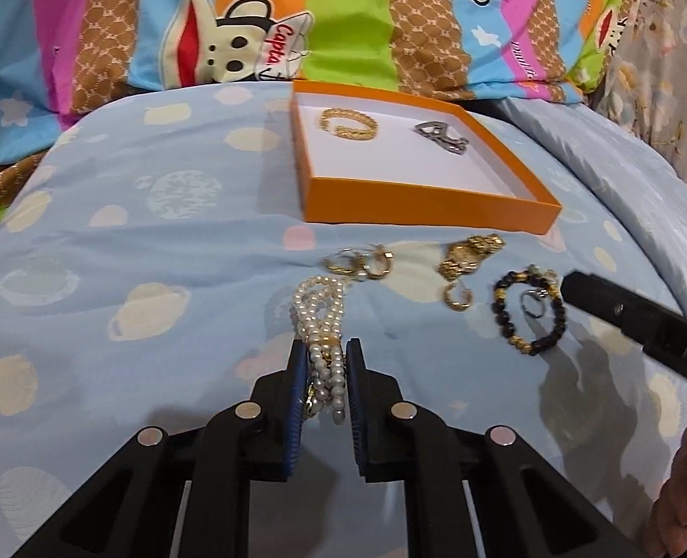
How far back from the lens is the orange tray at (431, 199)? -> Roughly 7.5 inches.
